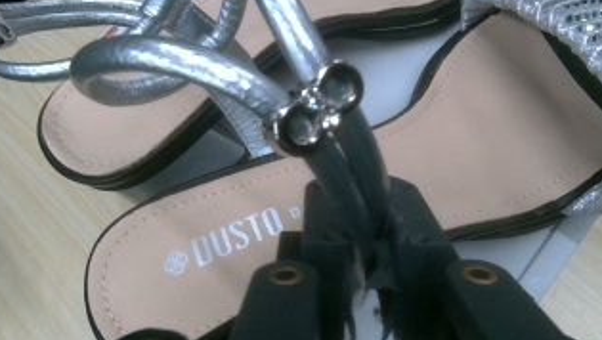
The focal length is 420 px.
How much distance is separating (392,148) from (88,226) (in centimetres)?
33.5

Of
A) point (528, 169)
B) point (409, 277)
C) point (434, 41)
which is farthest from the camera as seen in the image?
point (434, 41)

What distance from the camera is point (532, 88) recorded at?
0.162 meters

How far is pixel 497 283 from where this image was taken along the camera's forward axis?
0.066 meters

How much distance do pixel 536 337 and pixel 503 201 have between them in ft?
0.323

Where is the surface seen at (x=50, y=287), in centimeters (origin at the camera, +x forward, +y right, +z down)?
(38.0, -22.6, 10.6)

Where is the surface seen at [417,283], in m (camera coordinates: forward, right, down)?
(0.076, 0.022, 0.021)

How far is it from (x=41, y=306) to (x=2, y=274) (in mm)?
55

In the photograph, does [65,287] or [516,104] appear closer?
[516,104]

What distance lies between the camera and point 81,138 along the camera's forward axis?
14.8 centimetres

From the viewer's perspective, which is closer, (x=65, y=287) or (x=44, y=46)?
(x=65, y=287)

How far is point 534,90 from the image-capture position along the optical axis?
0.162 metres

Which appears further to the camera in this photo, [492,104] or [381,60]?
[381,60]

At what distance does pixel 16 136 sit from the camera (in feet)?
1.444

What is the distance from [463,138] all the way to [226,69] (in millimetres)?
114

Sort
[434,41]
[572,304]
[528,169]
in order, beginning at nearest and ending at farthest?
[528,169] < [434,41] < [572,304]

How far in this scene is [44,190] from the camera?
41.3 centimetres

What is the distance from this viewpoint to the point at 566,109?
15.6 cm

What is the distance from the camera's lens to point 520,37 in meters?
0.171

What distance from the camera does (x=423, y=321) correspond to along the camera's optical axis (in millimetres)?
77

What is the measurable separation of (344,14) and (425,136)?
0.064 metres

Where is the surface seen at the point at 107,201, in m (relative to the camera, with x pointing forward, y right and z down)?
(0.395, -0.180, 0.030)
